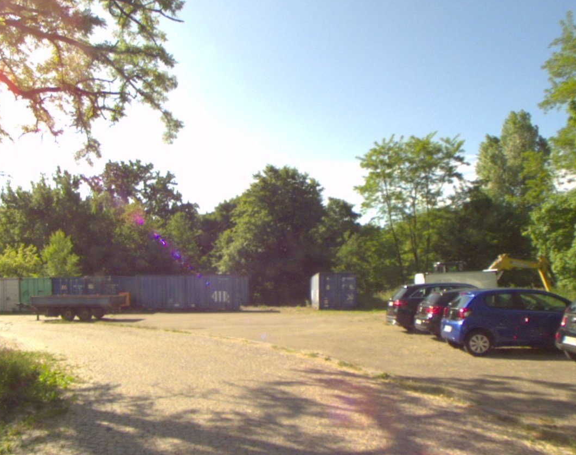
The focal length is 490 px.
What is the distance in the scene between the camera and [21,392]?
7.06 meters

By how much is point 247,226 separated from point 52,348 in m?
35.4

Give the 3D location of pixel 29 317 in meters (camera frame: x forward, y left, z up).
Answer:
(28.81, 16.33, -5.54)

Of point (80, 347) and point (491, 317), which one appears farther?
point (80, 347)

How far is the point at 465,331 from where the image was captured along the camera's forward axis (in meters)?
11.0

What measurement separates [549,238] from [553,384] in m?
27.4

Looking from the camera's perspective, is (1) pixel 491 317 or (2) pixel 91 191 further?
(2) pixel 91 191

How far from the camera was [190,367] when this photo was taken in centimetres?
1032

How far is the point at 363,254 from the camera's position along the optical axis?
61.3m

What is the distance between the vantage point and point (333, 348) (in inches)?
526

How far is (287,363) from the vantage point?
1075 centimetres

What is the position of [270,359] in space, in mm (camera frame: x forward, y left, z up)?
(11419, 474, -3128)

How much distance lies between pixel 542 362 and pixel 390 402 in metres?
5.03

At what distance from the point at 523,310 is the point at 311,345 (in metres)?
5.47

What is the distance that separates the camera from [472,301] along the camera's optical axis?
37.1ft

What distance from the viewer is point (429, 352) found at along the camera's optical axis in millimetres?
12416

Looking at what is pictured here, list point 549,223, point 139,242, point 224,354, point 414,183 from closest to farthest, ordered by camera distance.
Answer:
point 224,354, point 549,223, point 414,183, point 139,242

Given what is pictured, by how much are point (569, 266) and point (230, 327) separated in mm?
18260

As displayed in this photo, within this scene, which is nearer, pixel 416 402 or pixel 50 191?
pixel 416 402

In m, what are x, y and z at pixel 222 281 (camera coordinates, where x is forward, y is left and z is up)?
(33.37, 4.72, -3.69)

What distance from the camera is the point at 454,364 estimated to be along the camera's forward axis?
10558mm

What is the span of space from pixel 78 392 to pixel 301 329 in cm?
1278

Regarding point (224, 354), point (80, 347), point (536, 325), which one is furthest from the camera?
point (80, 347)
